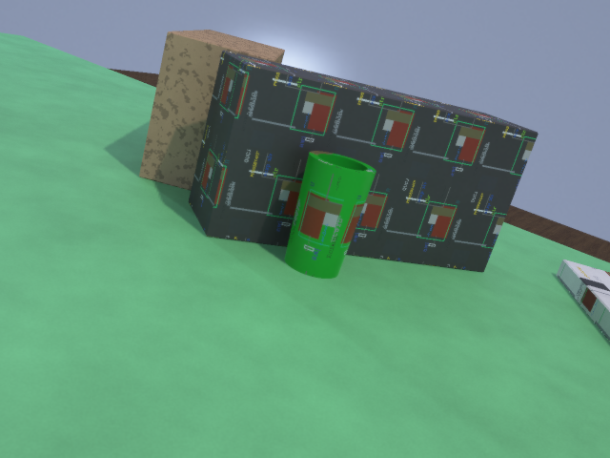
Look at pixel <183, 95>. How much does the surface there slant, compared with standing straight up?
0 degrees
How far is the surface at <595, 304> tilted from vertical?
1 degree
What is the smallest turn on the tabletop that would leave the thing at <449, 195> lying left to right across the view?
21 degrees
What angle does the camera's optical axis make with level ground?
17 degrees
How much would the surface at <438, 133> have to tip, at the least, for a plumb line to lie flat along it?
0 degrees
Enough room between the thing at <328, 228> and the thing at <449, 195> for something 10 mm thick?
no
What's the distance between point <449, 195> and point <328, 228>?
105 mm
